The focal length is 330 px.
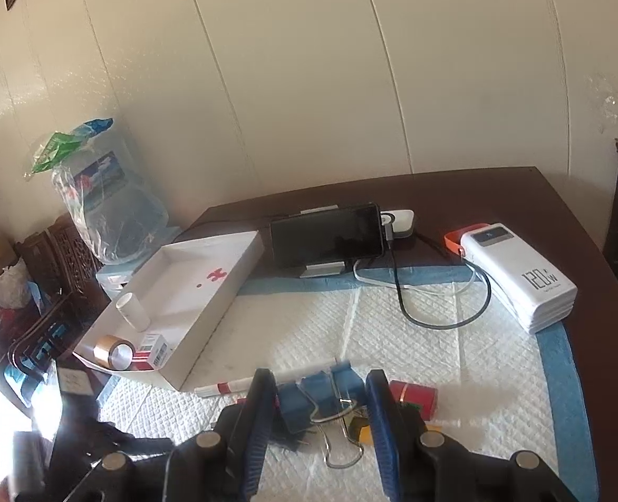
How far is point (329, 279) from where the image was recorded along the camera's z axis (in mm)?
430

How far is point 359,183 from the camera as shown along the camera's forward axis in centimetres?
69.8

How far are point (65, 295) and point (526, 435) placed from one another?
6.005 ft

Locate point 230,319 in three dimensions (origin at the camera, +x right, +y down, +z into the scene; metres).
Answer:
(-0.107, 0.092, 0.426)

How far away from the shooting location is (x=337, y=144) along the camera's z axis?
72.2 cm

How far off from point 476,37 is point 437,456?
0.708m

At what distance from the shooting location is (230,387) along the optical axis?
0.311 m

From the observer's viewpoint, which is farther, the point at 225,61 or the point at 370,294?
the point at 225,61

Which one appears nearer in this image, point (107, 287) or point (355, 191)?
point (355, 191)

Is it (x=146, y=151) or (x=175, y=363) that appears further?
(x=146, y=151)

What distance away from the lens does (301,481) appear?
0.213 metres

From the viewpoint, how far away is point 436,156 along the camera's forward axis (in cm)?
66.1

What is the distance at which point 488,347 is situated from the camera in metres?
0.266

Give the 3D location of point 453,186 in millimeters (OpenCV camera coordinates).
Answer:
(271, -127, 566)

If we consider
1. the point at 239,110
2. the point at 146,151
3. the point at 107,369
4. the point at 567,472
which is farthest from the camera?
the point at 146,151

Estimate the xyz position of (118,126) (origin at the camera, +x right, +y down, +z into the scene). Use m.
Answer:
(-0.595, -0.408, 0.845)

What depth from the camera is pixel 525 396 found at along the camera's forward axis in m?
0.208

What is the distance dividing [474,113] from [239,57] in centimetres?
53.5

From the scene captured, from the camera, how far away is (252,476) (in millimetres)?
67

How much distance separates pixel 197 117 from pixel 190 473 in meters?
0.875

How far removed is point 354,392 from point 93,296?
1531mm

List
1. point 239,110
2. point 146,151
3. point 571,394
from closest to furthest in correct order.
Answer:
point 571,394, point 239,110, point 146,151

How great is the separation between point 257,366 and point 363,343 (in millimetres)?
119
